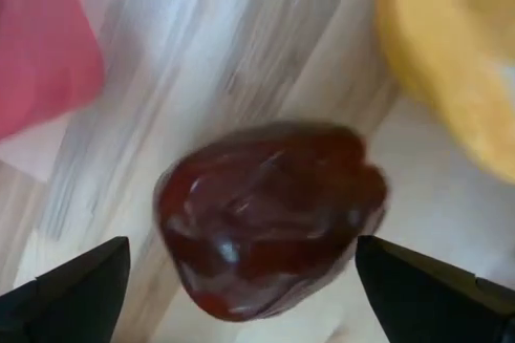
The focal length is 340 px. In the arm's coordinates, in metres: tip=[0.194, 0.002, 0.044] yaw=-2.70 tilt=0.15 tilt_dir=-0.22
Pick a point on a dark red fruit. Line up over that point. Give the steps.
Dark red fruit: pixel (269, 218)
Spot straight below the gripper: (248, 251)
Gap right in the image ≈ 0.006 m
Gap up in the image ≈ 0.013 m
Image right, in the arm's axes = (cos(yaw), sin(yaw)) = (cos(-2.70), sin(-2.70)) = (-0.904, -0.427)
Image up, in the arm's axes = (-sin(yaw), cos(yaw)) = (0.427, -0.904)
Move = gap right × image right + gap up × image up = 0.006 × (-0.904, -0.427) + 0.013 × (0.427, -0.904) = (0.000, -0.014) m
Target = tip + move = (0.194, 0.002) + (0.000, -0.014) = (0.194, -0.012) m
Distance to move = √(0.000² + (-0.014)²) = 0.014 m
Lined up before the move (within 0.02 m)? 0.014 < 0.02, so yes
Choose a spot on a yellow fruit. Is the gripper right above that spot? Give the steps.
Yellow fruit: pixel (476, 78)
Spot straight below the gripper: (248, 251)
Gap right in the image ≈ 0.064 m
Gap up in the image ≈ 0.053 m
Image right, in the arm's axes = (cos(yaw), sin(yaw)) = (cos(-2.70), sin(-2.70)) = (-0.904, -0.427)
Image up, in the arm's axes = (-sin(yaw), cos(yaw)) = (0.427, -0.904)
Move = gap right × image right + gap up × image up = 0.064 × (-0.904, -0.427) + 0.053 × (0.427, -0.904) = (-0.035, -0.075) m
Target = tip + move = (0.194, 0.002) + (-0.035, -0.075) = (0.159, -0.073) m
Distance to move = √((-0.035)² + (-0.075)²) = 0.083 m
Lined up (within 0.02 m)? 0.083 ≥ 0.02, so no
